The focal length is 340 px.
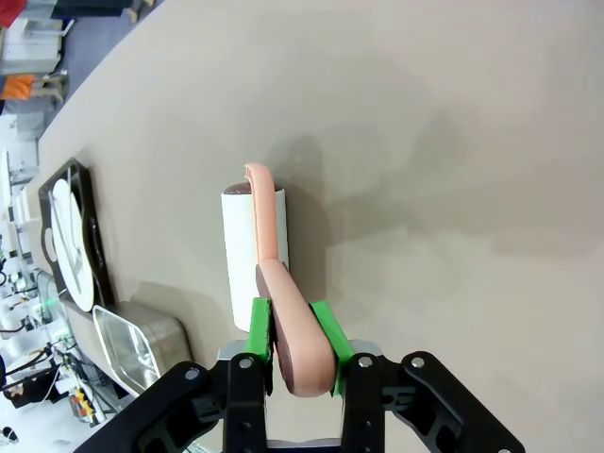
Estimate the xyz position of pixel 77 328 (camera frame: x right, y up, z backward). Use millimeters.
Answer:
(-593, -257, -736)

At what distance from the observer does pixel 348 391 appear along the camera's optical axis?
0.300 ft

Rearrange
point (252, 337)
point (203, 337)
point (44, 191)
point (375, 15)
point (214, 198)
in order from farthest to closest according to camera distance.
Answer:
point (44, 191) → point (203, 337) → point (214, 198) → point (375, 15) → point (252, 337)

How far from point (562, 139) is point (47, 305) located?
2.60 m

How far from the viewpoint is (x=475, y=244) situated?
180 mm

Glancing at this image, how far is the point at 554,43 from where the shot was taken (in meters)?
0.13

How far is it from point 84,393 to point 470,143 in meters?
2.36

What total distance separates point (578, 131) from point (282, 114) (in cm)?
19.4

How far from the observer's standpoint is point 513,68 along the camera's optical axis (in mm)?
145

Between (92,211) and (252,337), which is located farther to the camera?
(92,211)

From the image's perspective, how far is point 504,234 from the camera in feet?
0.55

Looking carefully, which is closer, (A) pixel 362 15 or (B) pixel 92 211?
(A) pixel 362 15

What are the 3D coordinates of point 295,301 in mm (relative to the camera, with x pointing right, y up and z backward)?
(-3, -30, -142)

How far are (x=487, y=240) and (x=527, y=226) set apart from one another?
25 mm

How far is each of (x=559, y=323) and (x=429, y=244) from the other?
0.313ft

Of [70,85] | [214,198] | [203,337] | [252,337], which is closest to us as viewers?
[252,337]

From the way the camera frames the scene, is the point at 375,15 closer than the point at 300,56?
Yes

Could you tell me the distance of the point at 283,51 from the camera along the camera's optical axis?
0.738ft

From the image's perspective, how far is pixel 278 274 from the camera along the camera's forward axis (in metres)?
0.17

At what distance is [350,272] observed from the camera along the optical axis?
23.2cm

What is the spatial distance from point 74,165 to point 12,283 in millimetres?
3391

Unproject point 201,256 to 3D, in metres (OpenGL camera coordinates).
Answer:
(-0.100, -0.025, -0.325)

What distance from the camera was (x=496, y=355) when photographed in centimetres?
18.1
